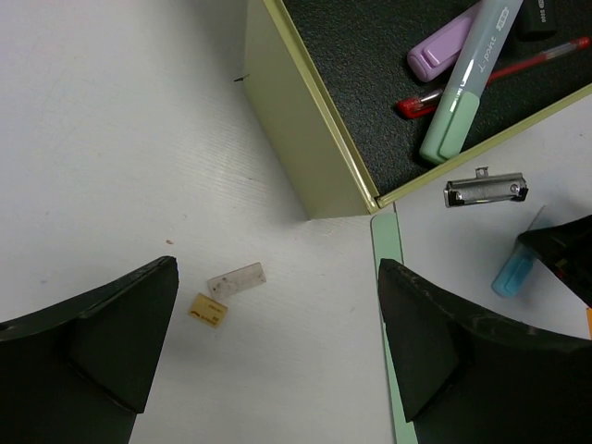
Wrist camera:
Would the yellow tag at (x=210, y=312) need a longer hook than the green highlighter at (x=449, y=129) to pull it in to the camera? yes
Using a depth slice that isolates whichever of the green highlighter at (x=449, y=129) and the yellow tag at (x=210, y=312) is nearer, would the slice exclude the yellow tag at (x=210, y=312)? yes
Measuring how far the yellow tag at (x=210, y=312) is from the green highlighter at (x=449, y=129), with the tape's end hooked on the green highlighter at (x=449, y=129), which way does the tape run across the photo: left or right? left
If a loop walks image rows from top to bottom, which of the green highlighter at (x=449, y=129) or the yellow tag at (x=210, y=312) does it hit last? the yellow tag
If the image were flipped only top to bottom, which side of the green highlighter at (x=449, y=129) would the yellow tag at (x=210, y=312) be on, left or right? left
If objects were handed over in order from the top of the image to the bottom, which of the yellow tag at (x=210, y=312) or the green highlighter at (x=449, y=129) would be handed over last? the yellow tag
